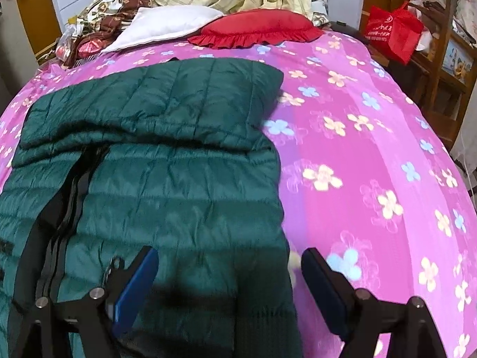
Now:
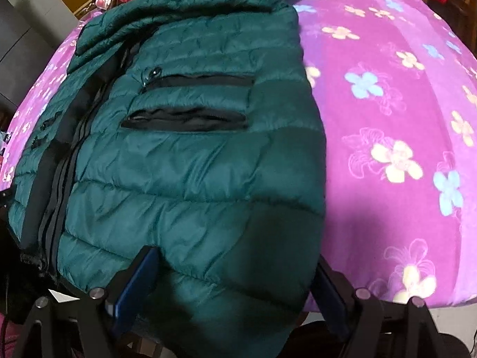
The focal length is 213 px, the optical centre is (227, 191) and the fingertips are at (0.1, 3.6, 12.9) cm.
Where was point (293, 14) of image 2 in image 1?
[276, 163]
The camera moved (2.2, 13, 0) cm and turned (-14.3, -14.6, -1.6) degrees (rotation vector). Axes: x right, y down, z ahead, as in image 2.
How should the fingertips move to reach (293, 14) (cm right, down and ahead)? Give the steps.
Match in image 1: (276, 163)
Lens distortion: too large to triangulate
Estimated depth: about 17.3 cm
Right of the camera: about 7.5 cm
Down from the camera: about -20.5 cm
Offset = (right, down, depth) - fingertips = (7.5, -20.5, 17.3) - (0.1, 3.6, 12.9) = (7.4, -24.1, 4.4) cm
Would closing now pinch that exact spot? no
